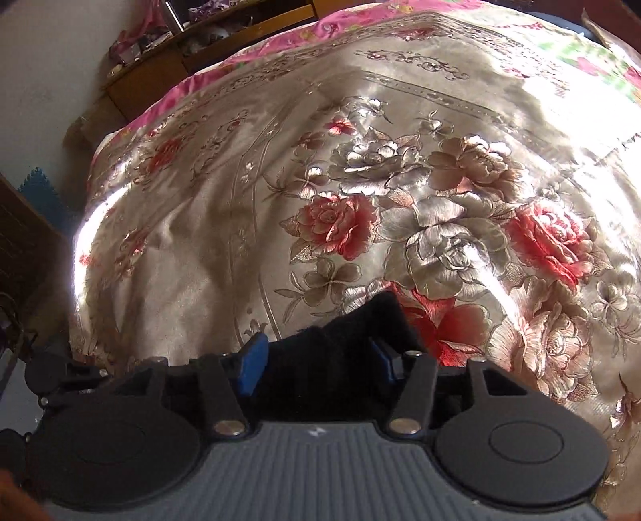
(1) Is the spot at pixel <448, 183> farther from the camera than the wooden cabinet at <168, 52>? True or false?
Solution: False
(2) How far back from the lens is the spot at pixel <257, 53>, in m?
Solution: Approximately 0.669 meters
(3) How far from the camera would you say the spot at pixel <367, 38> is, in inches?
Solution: Approximately 19.2 inches
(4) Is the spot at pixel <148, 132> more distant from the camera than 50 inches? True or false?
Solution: False
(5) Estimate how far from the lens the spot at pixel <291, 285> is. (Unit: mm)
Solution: Approximately 251 millimeters
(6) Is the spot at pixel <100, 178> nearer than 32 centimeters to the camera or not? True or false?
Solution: False
